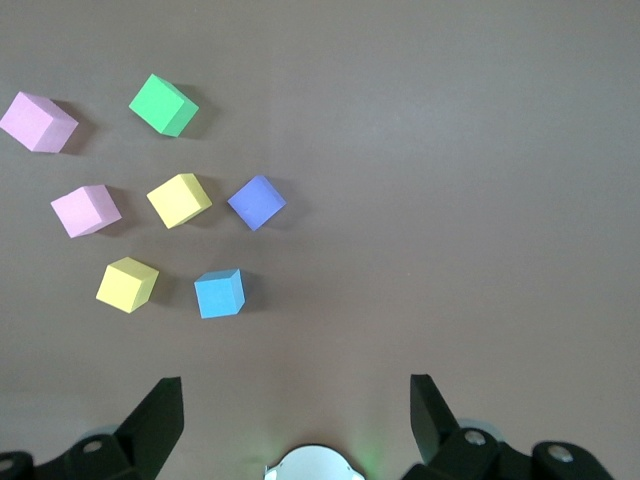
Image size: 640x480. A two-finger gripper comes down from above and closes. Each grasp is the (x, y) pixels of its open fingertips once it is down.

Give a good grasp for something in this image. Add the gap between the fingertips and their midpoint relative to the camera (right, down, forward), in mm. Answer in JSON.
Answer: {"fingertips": [[250, 176], [276, 219]], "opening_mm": 79, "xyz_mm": [-93, -68, 610]}

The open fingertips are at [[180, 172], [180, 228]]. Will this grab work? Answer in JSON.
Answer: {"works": true}

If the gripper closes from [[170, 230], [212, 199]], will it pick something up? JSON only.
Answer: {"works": true}

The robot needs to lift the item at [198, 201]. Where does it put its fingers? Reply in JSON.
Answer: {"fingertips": [[171, 173], [193, 225]]}

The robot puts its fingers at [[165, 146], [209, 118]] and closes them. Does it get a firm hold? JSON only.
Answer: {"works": false, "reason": "slips"}

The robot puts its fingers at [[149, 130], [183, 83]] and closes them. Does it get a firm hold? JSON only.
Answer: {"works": true}

